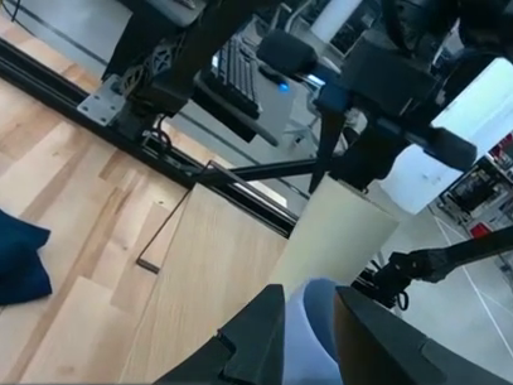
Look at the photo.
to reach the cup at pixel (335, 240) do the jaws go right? yes
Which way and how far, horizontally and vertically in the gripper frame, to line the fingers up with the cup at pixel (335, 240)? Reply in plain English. To center the cup at pixel (335, 240) on the tool axis, the gripper moves 0.040 m to the right and 0.065 m down.
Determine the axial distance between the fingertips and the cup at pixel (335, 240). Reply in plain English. Moving straight along its axis, the tool tip reaches the level of the cup at pixel (335, 240) after 0.213 m.
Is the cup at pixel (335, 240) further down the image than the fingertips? No.
